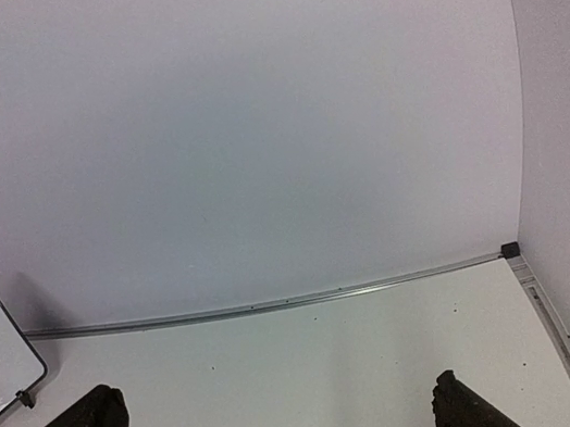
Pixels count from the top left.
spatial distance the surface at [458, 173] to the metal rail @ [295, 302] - 326 millimetres
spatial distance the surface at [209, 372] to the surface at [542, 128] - 563 millimetres
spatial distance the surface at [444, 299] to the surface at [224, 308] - 373 millimetres
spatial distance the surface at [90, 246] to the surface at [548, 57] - 725 millimetres
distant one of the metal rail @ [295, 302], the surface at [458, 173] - the metal rail @ [295, 302]
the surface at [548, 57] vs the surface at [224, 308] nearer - the surface at [548, 57]
